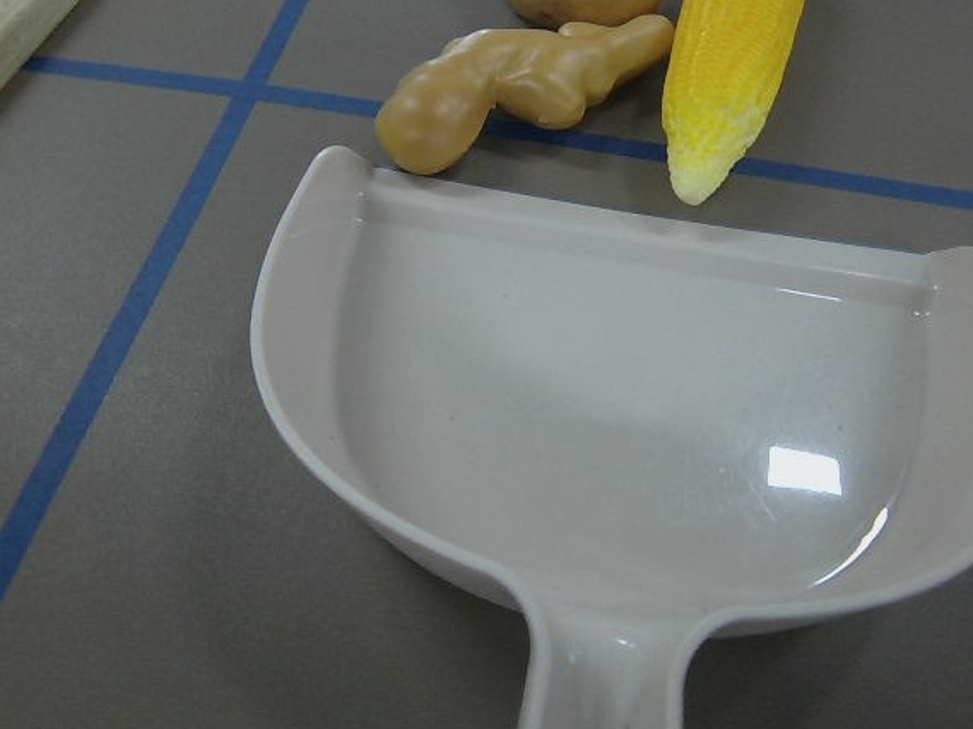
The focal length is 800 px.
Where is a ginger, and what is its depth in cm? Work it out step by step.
Position in the image: (537, 74)
Edge pixels: (507, 30), (540, 126)
Size in pixels = sqrt((540 - 507)^2 + (126 - 30)^2) = 102 px
Physical size: about 4.1 cm
Depth = focal length * physical size / size in pixels = 800 * 4.1 / 102 = 32.2 cm
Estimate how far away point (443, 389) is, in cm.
26.1
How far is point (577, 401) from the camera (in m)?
0.261
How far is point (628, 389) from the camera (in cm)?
26.4
